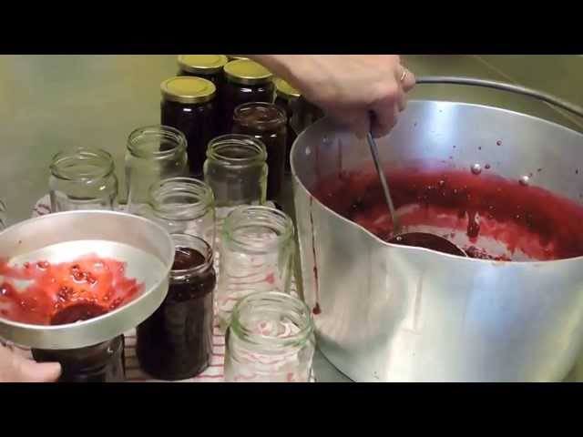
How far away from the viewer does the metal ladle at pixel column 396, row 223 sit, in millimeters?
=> 1184 millimeters
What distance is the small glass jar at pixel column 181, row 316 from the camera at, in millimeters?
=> 1009 millimeters
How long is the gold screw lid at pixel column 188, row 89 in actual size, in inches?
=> 2.6 inches
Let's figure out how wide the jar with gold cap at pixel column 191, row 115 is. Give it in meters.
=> 0.068 meters
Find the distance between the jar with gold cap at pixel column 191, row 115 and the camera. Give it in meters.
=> 1.281 meters
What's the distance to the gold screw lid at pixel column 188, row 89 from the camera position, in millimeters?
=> 1284 millimeters
